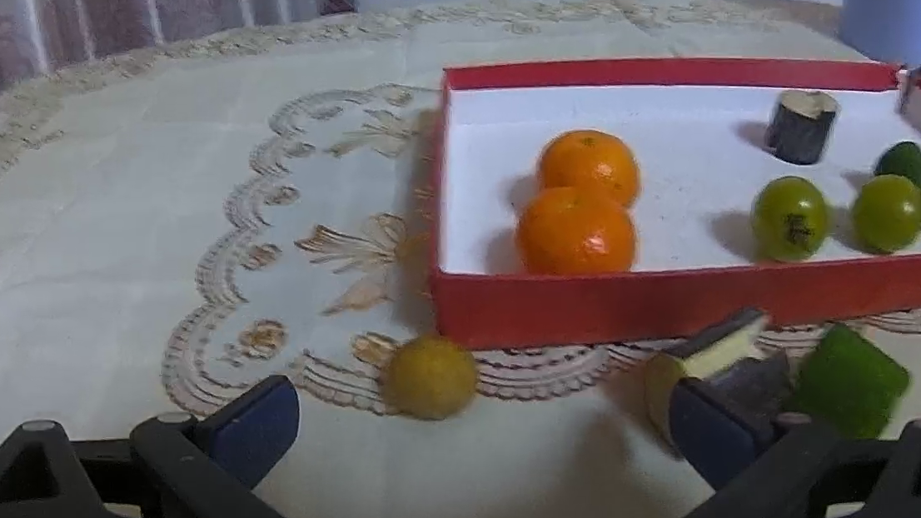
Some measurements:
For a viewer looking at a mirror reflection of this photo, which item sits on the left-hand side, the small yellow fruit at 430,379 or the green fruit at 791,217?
the green fruit
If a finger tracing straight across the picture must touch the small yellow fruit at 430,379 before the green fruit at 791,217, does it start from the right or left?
left
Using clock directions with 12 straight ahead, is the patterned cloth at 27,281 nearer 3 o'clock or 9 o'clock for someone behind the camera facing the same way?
9 o'clock
